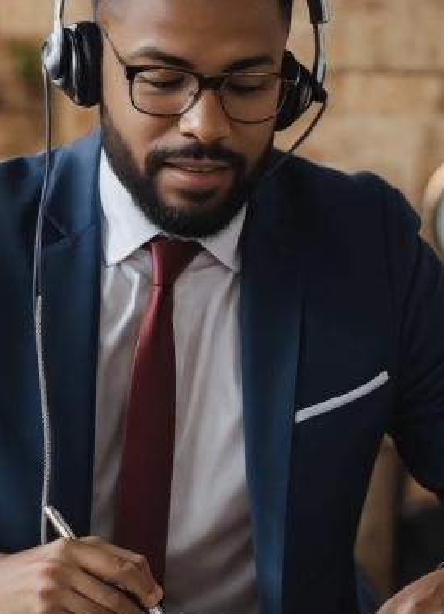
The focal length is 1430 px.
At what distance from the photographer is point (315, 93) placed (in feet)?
5.26

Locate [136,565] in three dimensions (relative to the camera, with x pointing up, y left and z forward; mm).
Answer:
(-217, 72, 1207)

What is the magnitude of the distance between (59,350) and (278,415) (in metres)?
0.24

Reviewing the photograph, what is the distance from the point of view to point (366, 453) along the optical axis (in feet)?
5.26

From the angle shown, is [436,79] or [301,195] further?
[436,79]

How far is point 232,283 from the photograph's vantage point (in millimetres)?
1645

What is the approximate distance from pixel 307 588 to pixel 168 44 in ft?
1.99

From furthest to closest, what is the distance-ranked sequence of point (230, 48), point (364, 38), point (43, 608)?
point (364, 38) > point (230, 48) > point (43, 608)

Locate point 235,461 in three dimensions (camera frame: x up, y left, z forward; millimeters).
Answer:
(-170, -15, 1585)

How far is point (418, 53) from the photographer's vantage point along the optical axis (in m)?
3.01

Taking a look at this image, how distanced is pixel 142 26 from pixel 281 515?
0.54m

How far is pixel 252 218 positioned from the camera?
1.66m

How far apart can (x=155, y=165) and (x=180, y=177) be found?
0.03 m

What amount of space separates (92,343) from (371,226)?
37cm

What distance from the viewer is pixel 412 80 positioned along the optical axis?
3.02m

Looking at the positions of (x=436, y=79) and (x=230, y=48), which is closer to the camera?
(x=230, y=48)

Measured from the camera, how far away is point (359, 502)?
162cm

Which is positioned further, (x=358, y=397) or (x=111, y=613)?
(x=358, y=397)

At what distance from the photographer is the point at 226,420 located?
1601mm

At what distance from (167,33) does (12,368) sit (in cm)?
39

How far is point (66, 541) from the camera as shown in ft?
4.01

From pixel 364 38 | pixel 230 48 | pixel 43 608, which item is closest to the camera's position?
pixel 43 608

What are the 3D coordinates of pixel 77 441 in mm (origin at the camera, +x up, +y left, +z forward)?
(-142, 152, 1509)
